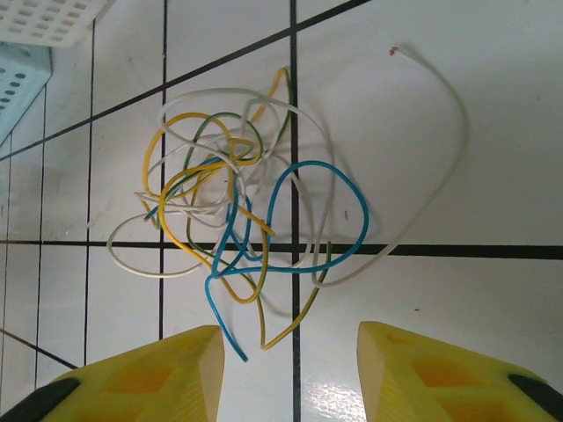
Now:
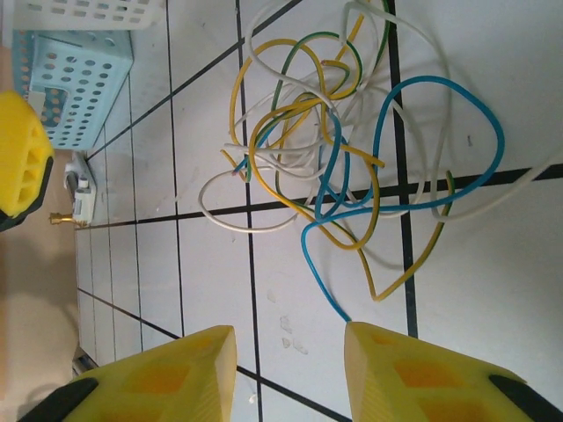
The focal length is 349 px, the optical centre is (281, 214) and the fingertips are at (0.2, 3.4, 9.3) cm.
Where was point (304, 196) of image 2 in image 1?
[212, 242]
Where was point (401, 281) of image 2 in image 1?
[288, 331]
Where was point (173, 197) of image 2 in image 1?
[85, 223]
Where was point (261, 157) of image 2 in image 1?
[174, 204]
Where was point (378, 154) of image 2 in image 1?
[271, 223]
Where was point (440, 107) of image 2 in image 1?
[326, 183]
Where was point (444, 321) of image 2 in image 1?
[323, 364]
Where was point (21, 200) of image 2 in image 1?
out of view
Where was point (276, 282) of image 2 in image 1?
[183, 319]
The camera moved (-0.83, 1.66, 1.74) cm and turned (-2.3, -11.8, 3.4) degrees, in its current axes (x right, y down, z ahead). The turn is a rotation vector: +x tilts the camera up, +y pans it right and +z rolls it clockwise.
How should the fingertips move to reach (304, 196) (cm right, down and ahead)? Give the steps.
Same point in image 1: (212, 242)
Lens distortion: small
With the camera's turn undone = (212, 242) rotated by (2.3, 11.8, -3.4) degrees = (286, 229)
Parallax in y = 229 - 196 = 33 px
Pixels from centre = 229 - 214 = 15 px
Depth = (focal length * move down - pixels from centre * move ahead) / parallax = (349 * 1.66 - 15 * 1.74) / 33 = (579.34 - 26.1) / 33 = 553.24 / 33 = 16.8 cm
Right of the camera = (x - centre x) * depth / focal length = (304 - 281) * 16.8 / 349 = 1.1 cm
Down from the camera = (y - centre y) * depth / focal length = (196 - 214) * 16.8 / 349 = -0.9 cm
Offset = (right, down, depth) - fingertips = (1.1, -0.9, 16.8) - (0.2, 3.4, 9.3) = (0.9, -4.3, 7.5) cm
Would the fingertips close on that exact spot? no
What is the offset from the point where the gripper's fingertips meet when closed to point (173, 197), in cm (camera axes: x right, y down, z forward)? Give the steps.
Same point in image 1: (85, 223)
Lens distortion: small
With the camera's turn undone = (85, 223) rotated by (2.3, 11.8, -3.4) degrees = (171, 217)
Parallax in y = 217 - 197 = 20 px
Pixels from centre = 217 - 214 = 3 px
Depth = (focal length * move down - pixels from centre * move ahead) / parallax = (349 * 1.66 - 3 * 1.74) / 20 = (579.34 - 5.22) / 20 = 574.12 / 20 = 28.7 cm
Right of the camera = (x - centre x) * depth / focal length = (173 - 281) * 28.7 / 349 = -8.9 cm
Down from the camera = (y - centre y) * depth / focal length = (197 - 214) * 28.7 / 349 = -1.4 cm
Offset = (right, down, depth) - fingertips = (-8.9, -1.4, 28.7) - (0.2, 3.4, 9.3) = (-9.1, -4.8, 19.4) cm
Would the fingertips close on that exact spot? no
